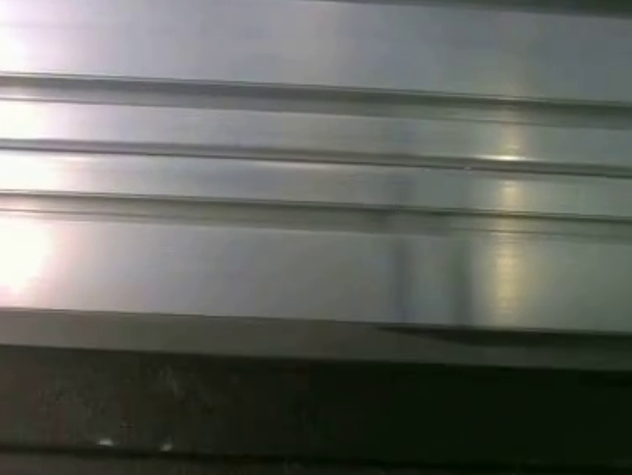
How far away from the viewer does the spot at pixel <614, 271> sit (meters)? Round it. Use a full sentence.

The depth of the spot at pixel <614, 271> is 0.24 meters.

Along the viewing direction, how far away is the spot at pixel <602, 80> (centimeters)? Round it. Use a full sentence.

The spot at pixel <602, 80> is at a depth of 24 centimeters.

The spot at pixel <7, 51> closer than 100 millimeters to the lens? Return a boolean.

False

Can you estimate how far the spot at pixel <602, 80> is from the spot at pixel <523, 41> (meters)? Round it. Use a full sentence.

Between the spot at pixel <523, 41> and the spot at pixel <602, 80>, the distance is 0.03 meters.

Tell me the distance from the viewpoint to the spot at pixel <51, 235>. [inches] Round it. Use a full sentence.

The camera is separated from the spot at pixel <51, 235> by 9 inches.

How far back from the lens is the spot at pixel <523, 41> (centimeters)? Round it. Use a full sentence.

The camera sees the spot at pixel <523, 41> at a depth of 24 centimeters.

